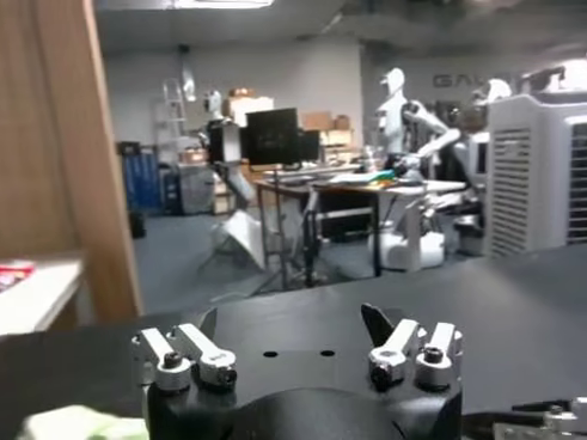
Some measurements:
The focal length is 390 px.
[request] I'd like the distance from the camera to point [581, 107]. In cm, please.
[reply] 124.4 centimeters
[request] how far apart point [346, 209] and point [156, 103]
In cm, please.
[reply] 490.7 centimeters
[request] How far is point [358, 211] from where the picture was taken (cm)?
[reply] 430.6 centimeters
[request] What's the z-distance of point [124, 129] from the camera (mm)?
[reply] 7385 millimeters
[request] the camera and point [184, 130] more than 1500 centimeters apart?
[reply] Nope
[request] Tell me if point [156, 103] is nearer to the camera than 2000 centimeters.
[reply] Yep
